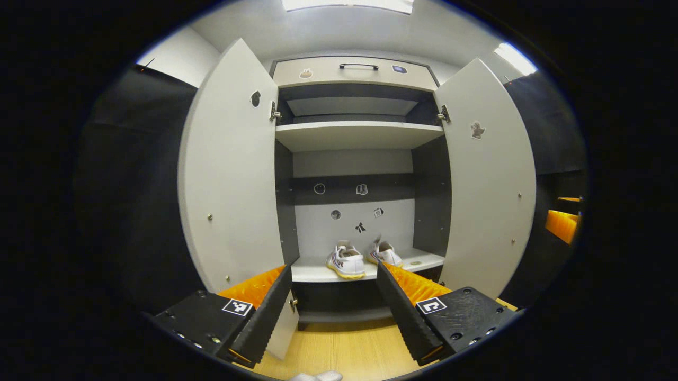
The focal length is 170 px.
How far does the camera sit from the shoe cabinet at (351, 74)? A rough figure will do. Use a full sentence. The shoe cabinet at (351, 74) sits 35 cm from the camera.
I'd like the distance from the camera to the point at (445, 174). A rough figure will do. Use a full sentence. From the lens, the point at (445, 174) is about 40 cm away.
What's the camera depth reading for the point at (352, 194)? A rough figure will do. Use a full sentence. The point at (352, 194) lies at roughly 63 cm from the camera.
Range to the point at (322, 271)? A rough figure will do. Use a full sentence. In camera coordinates, the point at (322, 271) has a depth of 44 cm.
camera distance: the point at (418, 266) less than the point at (478, 234)? Yes or no? no
Find the depth of the point at (364, 151). A rough figure will do. Use a full sentence. The point at (364, 151) sits 63 cm from the camera.
what depth is the point at (257, 204) at
A rough figure will do. Use a full sentence. From where the picture was taken, the point at (257, 204) is about 28 cm away.
